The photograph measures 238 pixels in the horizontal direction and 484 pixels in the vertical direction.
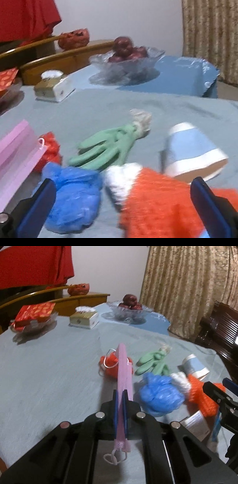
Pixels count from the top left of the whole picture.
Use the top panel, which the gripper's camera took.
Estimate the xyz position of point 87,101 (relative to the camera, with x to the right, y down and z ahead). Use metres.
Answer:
(-0.087, -0.047, 0.500)

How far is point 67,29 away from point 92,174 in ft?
5.414

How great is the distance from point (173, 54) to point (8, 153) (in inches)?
97.58

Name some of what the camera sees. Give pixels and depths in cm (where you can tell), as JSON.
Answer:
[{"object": "orange foam net", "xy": [159, 224]}, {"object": "blue plastic bag", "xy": [75, 200], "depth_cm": 17.4}, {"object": "glass fruit bowl", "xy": [126, 63]}, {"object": "tissue box", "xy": [54, 88], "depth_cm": 52.3}, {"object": "green glove", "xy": [108, 146], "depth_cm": 28.5}, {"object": "paper cup", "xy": [195, 152], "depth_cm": 21.4}]

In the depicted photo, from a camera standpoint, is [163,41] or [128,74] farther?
[163,41]

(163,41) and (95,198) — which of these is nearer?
(95,198)

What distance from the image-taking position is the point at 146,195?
149 millimetres

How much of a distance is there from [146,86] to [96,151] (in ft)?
1.125

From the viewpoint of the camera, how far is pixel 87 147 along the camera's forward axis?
0.971ft

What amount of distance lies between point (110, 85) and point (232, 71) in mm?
1893

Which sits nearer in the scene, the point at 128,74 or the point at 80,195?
the point at 80,195

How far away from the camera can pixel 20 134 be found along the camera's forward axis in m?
0.225

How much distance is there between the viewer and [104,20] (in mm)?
1669

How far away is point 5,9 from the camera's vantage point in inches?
37.14

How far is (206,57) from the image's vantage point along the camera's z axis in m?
2.083

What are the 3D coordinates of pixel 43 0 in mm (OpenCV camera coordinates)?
(-536, -850, 1032)

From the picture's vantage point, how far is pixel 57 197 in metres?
0.180

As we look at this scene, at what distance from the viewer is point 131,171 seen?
0.207 meters
